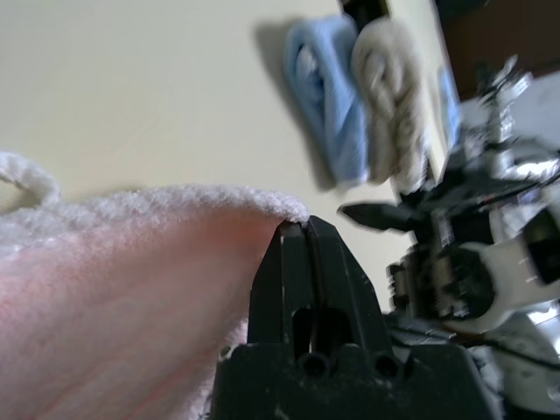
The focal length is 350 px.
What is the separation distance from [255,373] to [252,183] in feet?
0.653

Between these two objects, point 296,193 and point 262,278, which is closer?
point 262,278

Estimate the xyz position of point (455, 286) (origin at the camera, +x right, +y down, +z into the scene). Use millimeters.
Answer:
(121, 50, 231)

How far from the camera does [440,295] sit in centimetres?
23.9

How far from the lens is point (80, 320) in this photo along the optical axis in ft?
0.435

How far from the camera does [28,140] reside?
0.141 metres

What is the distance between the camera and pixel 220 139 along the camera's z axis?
0.769 ft

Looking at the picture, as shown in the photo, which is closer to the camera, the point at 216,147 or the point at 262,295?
the point at 262,295

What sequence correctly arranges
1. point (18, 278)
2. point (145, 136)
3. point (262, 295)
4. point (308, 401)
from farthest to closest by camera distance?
point (145, 136) > point (18, 278) > point (262, 295) > point (308, 401)

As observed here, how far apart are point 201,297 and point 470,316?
0.188 meters

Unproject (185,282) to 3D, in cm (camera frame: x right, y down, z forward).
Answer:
(-3.9, 3.0, 14.8)

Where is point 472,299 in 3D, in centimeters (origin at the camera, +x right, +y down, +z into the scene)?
(13.4, 5.9, 23.2)

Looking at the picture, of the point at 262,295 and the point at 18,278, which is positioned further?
the point at 18,278

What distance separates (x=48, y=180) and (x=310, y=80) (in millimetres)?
240

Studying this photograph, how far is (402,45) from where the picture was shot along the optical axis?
32.5 cm

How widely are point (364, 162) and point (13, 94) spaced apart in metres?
0.284

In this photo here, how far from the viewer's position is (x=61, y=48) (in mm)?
160

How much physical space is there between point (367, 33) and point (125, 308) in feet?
0.970

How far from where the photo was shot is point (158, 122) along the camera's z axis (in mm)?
196

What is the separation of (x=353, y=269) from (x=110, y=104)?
14.9 cm

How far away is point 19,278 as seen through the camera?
12.0cm

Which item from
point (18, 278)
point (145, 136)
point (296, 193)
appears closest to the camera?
point (18, 278)

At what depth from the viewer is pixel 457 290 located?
9.05 inches
